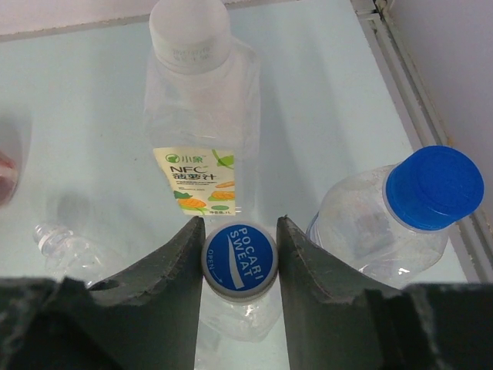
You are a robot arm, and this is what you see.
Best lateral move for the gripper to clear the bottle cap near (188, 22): right.
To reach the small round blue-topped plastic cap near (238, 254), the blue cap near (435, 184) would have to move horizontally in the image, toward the left.
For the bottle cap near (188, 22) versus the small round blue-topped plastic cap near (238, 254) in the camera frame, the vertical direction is up.
